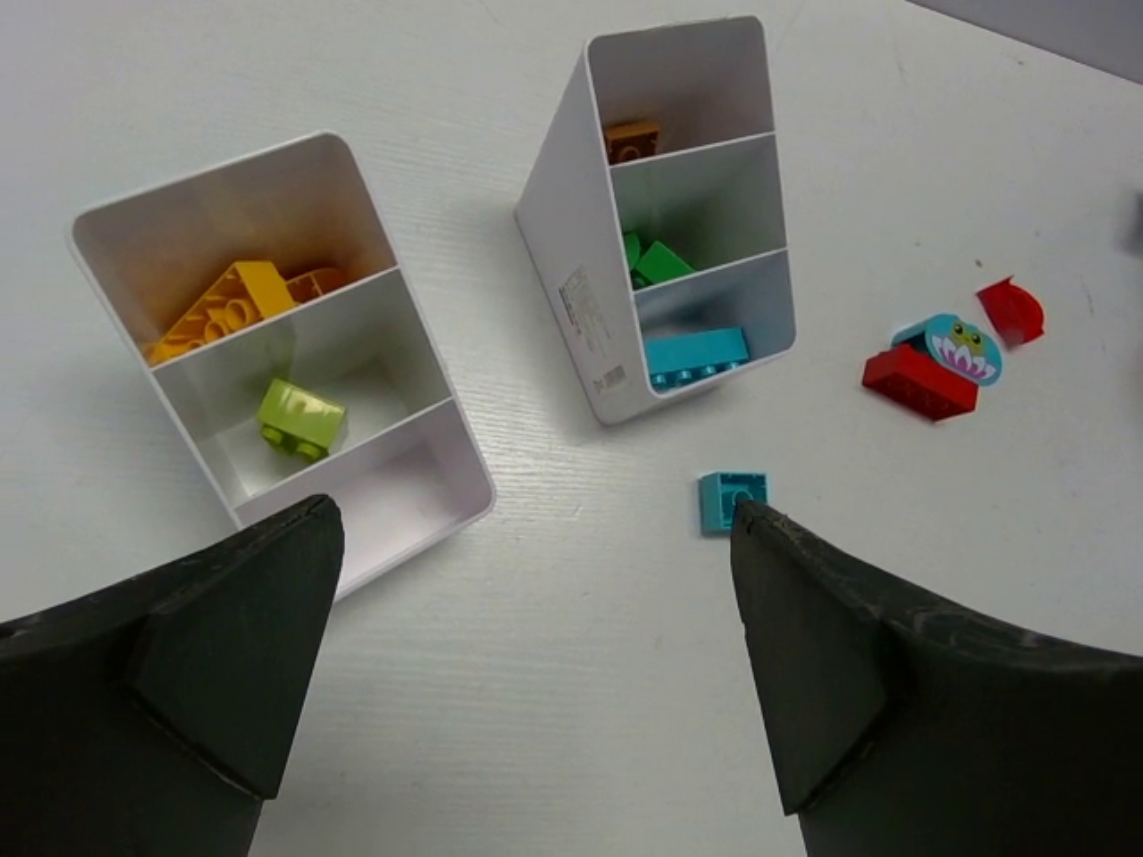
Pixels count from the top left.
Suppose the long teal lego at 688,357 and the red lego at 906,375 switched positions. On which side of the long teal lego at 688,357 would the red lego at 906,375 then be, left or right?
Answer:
left
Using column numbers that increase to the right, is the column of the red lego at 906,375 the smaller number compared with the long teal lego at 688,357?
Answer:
no
